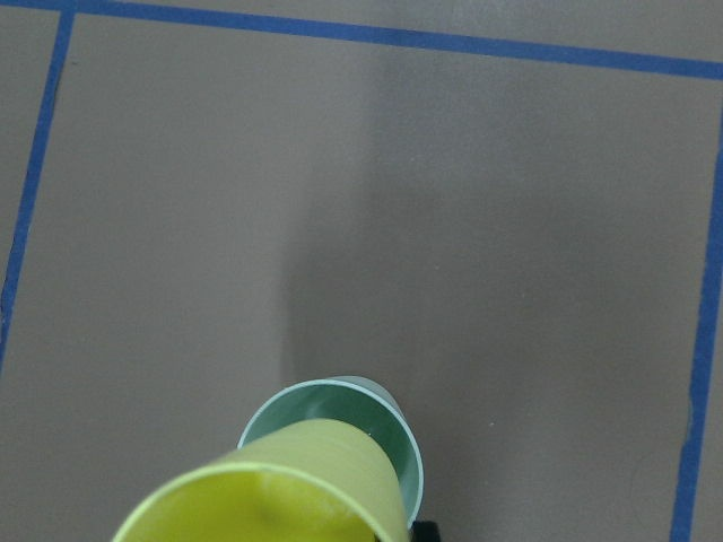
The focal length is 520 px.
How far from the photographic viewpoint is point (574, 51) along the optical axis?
298mm

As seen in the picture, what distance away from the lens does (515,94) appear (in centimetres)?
29.9

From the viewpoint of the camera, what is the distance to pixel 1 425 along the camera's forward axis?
0.32m

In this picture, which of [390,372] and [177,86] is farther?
[177,86]

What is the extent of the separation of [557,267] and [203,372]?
213mm

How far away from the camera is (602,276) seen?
0.948ft

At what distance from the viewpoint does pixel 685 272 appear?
285mm

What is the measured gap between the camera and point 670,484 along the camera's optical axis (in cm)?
27.9

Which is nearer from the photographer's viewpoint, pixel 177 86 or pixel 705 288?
pixel 705 288

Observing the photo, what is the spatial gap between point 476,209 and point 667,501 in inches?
7.42

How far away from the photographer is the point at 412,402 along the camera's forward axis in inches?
11.60

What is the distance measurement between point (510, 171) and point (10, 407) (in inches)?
13.12

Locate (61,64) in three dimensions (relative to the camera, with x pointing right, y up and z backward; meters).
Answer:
(-0.191, 0.130, -0.330)

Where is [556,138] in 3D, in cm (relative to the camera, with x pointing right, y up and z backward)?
(11.0, 7.4, -29.6)

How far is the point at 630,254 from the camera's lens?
0.945ft

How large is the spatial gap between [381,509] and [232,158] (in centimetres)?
24.0

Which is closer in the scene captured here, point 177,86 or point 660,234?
point 660,234

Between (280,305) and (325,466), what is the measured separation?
7.14 inches

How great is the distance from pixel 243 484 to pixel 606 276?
0.22 metres

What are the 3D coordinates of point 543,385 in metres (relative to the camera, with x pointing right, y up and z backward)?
(0.101, -0.065, -0.288)

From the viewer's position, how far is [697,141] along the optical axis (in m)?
0.29
